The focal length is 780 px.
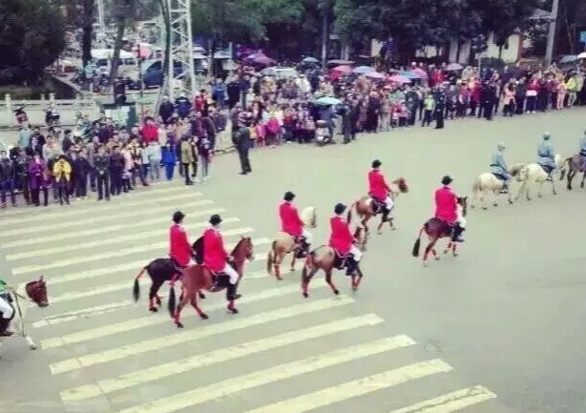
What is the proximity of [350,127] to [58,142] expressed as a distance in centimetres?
968

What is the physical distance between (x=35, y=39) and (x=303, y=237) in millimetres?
22689

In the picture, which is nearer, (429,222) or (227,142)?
(429,222)

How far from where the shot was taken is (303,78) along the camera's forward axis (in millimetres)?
34593

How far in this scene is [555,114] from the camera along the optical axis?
32102mm

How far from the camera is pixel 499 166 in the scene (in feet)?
62.8

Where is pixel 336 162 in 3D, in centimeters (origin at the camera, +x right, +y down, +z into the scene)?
(131, -132, 2369)

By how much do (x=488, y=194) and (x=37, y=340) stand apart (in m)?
12.7

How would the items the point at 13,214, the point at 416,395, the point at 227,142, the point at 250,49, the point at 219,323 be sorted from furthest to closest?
the point at 250,49 > the point at 227,142 > the point at 13,214 > the point at 219,323 > the point at 416,395

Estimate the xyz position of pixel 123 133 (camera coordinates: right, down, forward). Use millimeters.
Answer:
(-5114, -2219, 23476)

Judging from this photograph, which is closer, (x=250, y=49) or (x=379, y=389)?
(x=379, y=389)

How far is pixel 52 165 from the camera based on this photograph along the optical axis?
1946cm

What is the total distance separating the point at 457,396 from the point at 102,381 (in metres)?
4.79

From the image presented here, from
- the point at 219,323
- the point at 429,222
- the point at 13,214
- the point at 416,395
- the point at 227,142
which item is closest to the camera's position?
the point at 416,395

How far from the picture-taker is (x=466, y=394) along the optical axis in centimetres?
1029

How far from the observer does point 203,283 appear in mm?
12456

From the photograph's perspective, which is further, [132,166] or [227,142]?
[227,142]

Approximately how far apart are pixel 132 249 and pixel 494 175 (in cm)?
882

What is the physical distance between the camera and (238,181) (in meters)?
21.8

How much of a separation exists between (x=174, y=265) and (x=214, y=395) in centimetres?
299

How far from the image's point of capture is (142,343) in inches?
465

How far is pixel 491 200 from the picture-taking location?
1998 centimetres

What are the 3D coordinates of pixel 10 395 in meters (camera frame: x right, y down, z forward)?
(-3.78, 2.52, 10.27)
